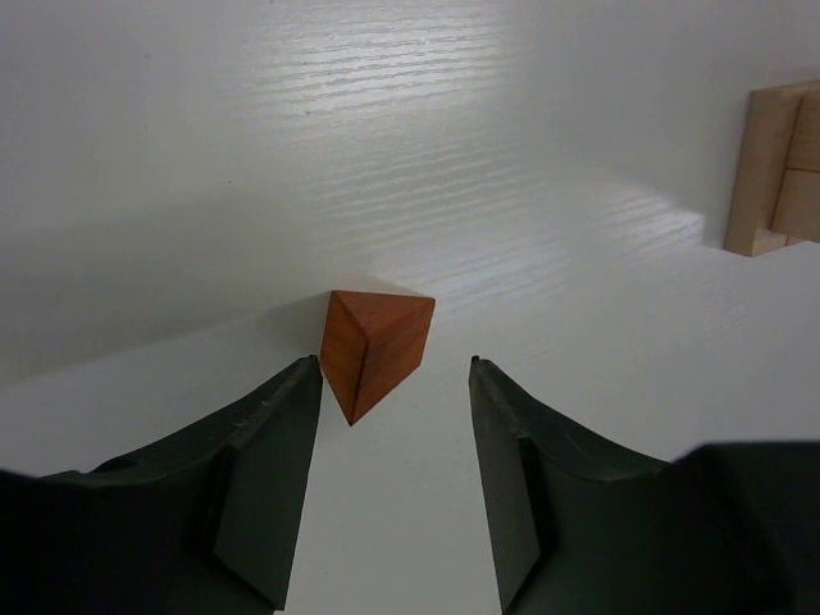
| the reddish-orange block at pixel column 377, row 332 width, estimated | 37 millimeters |
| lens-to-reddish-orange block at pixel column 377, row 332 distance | 152 millimeters |
